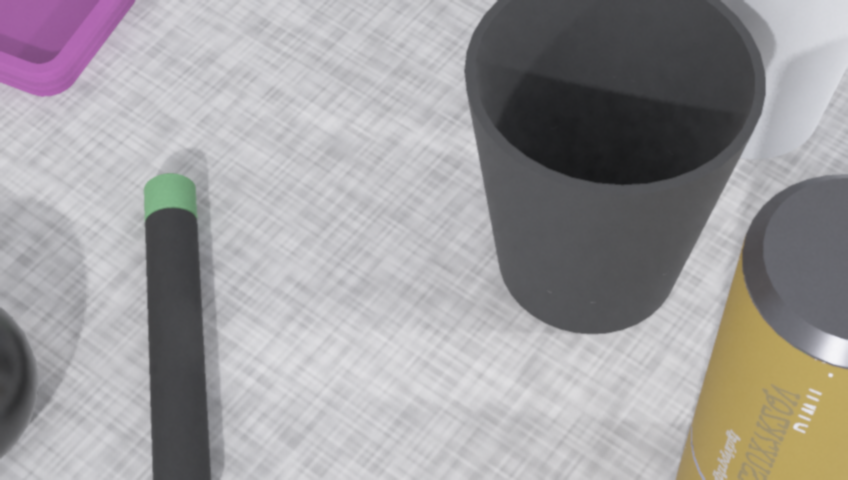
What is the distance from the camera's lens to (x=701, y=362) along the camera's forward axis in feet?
1.631

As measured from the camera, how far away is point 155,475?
46.2cm

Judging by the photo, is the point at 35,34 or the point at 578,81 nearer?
the point at 578,81

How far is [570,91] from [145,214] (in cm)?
14.2

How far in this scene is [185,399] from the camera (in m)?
0.472

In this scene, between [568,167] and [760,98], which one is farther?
[568,167]

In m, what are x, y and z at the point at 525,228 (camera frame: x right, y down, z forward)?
(0.029, -0.003, 0.456)

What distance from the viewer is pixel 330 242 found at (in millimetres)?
523

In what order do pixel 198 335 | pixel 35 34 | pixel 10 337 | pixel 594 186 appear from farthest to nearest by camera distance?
pixel 35 34
pixel 198 335
pixel 10 337
pixel 594 186

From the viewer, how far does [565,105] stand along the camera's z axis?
50.2cm

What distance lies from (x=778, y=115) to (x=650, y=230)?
0.100 m

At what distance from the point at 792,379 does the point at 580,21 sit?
0.514 feet

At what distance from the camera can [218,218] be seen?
52.9 cm

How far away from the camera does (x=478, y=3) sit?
1.909 ft

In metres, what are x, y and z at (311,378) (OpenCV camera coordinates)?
(-0.035, 0.043, 0.495)

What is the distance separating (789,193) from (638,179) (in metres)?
0.152

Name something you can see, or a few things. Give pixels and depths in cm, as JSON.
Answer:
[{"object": "cup", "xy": [606, 127], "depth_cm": 51.0}]

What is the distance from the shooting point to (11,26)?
57.2cm
